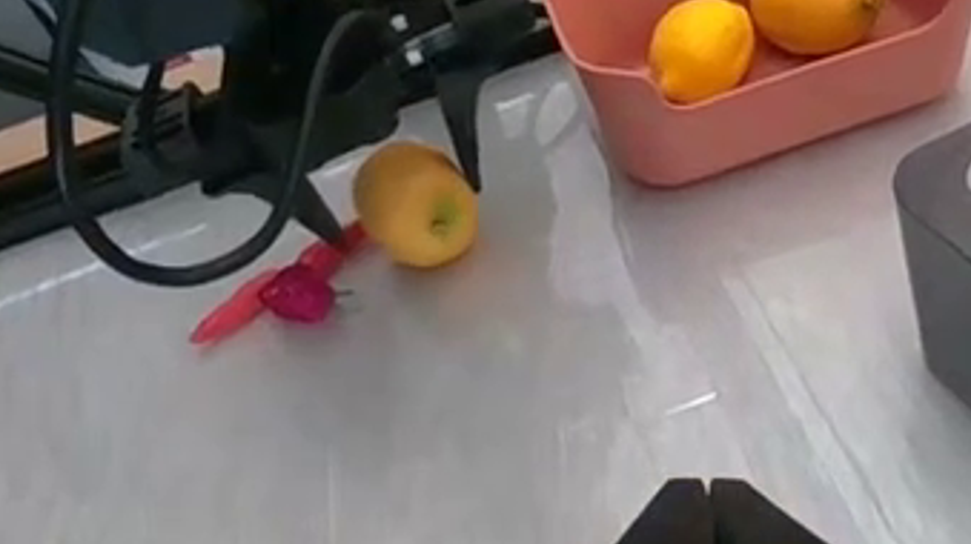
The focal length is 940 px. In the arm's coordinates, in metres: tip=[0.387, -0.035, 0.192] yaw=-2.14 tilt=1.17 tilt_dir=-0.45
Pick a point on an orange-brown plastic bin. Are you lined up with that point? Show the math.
Orange-brown plastic bin: pixel (766, 30)
Where the gripper would land if it went straight down: below the picture
Gap right in the picture: about 0.027 m
Gap up in the picture: about 0.418 m
Picture right, in the arm's axes = (cos(yaw), sin(yaw)) = (cos(-2.14), sin(-2.14)) = (-0.539, -0.842)
Picture up, in the arm's axes = (-sin(yaw), cos(yaw)) = (0.842, -0.539)
Move = gap right * picture right + gap up * picture up = 0.027 * (-0.539, -0.842) + 0.418 * (0.842, -0.539) = (0.337, -0.248) m
Target = tip + move = (0.387, -0.035) + (0.337, -0.248) = (0.724, -0.283) m
Distance to move = sqrt(0.337^2 + (-0.248)^2) = 0.418 m
Lined up (within 0.02 m)? 0.418 >= 0.02, so no
